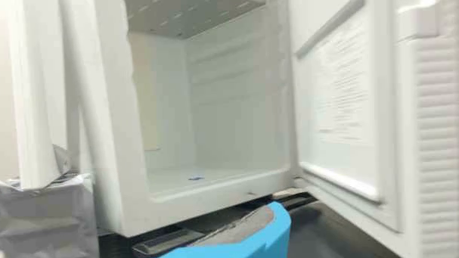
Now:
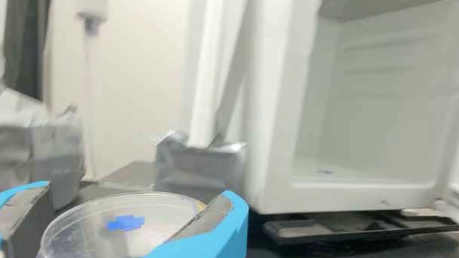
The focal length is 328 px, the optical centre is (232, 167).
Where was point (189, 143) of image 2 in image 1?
[22, 186]
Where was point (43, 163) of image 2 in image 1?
out of view
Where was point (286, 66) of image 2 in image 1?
[111, 88]
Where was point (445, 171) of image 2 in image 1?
[293, 153]
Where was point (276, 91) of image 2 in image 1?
[108, 114]
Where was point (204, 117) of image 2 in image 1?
[32, 156]
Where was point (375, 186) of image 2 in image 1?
[237, 181]
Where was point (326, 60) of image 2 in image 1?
[179, 76]
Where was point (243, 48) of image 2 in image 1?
[71, 78]
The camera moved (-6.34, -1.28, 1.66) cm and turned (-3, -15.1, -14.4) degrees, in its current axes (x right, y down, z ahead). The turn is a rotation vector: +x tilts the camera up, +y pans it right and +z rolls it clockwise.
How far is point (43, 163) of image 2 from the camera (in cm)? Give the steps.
In image 1: out of view, so can't triangulate
Depth ≈ 40.6 cm
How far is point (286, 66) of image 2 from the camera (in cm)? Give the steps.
In image 1: (111, 88)
Lens distortion: small
With the camera's turn undone = (111, 88) rotated by (3, 15.1, 14.4) degrees = (225, 58)
Shift in x = 225 - 286 = -61 px
Pixels from centre = 225 - 232 = -7 px
Depth = (focal length * move right - pixels from centre * move ahead) / shift = (328 * (-6.34) - (-7) * 1.66) / (-61) = (-2079.52 - (-11.62)) / (-61) = -2067.9 / (-61) = 33.9 cm
